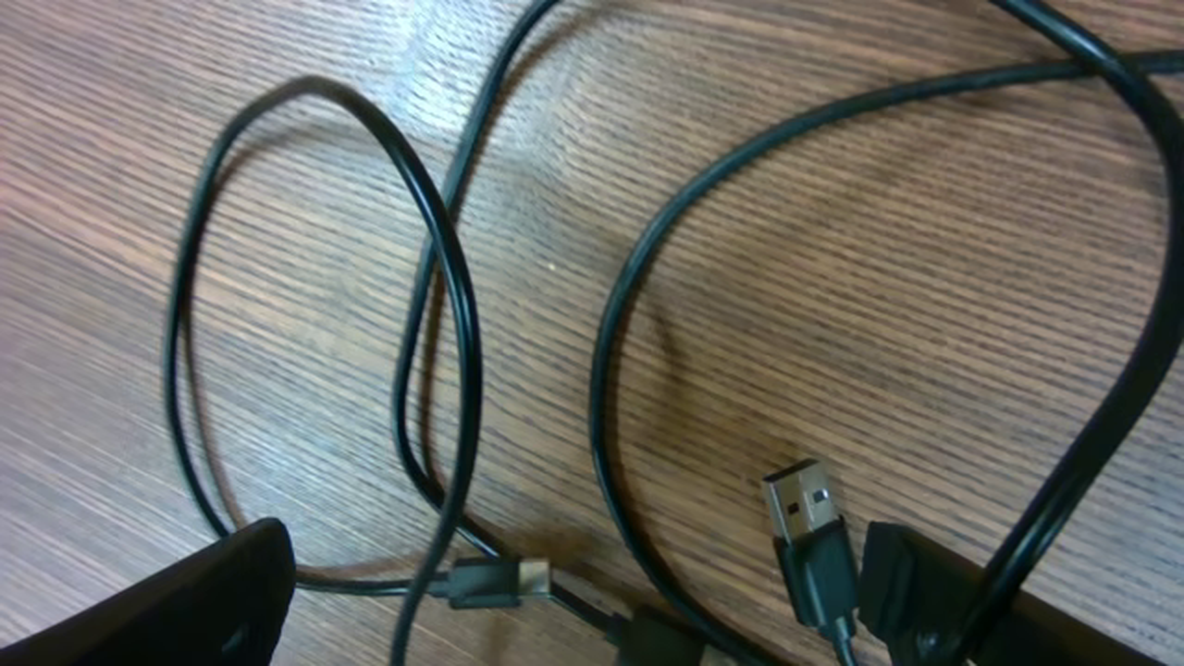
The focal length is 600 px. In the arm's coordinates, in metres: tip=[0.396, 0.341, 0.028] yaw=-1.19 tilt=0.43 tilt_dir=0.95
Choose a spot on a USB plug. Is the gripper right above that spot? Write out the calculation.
USB plug: at (816, 555)
Spot straight below the gripper: (626, 480)
Gap right in the image ≈ 0.038 m
Gap up in the image ≈ -0.009 m
Image right, in the arm's axes = (cos(yaw), sin(yaw)) = (cos(-1.19), sin(-1.19)) = (0.372, -0.928)
Image up, in the arm's axes = (-sin(yaw), cos(yaw)) = (0.928, 0.372)
Move = gap right * image right + gap up * image up = 0.038 * (0.372, -0.928) + (-0.009) * (0.928, 0.372) = (0.006, -0.039) m
New position = tip + move = (0.396, 0.341) + (0.006, -0.039) = (0.402, 0.302) m
Length of the move = sqrt(0.006^2 + (-0.039)^2) = 0.039 m
Lined up (within 0.02 m)? 0.039 >= 0.02, so no
